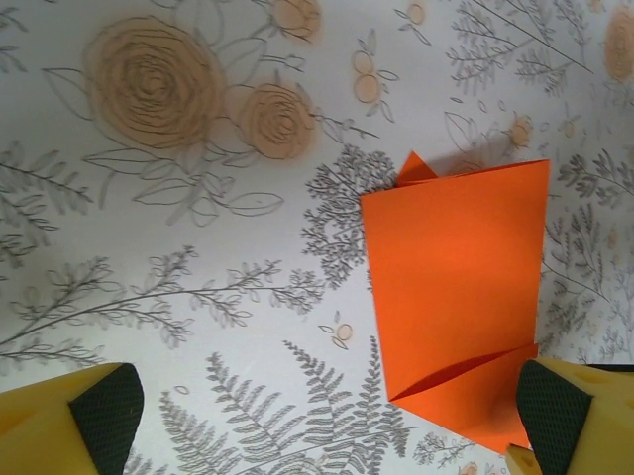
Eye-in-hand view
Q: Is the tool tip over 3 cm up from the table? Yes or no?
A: Yes
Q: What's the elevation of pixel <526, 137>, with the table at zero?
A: It's 0.0 cm up.
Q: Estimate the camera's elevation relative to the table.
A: The camera is at 13.3 cm.
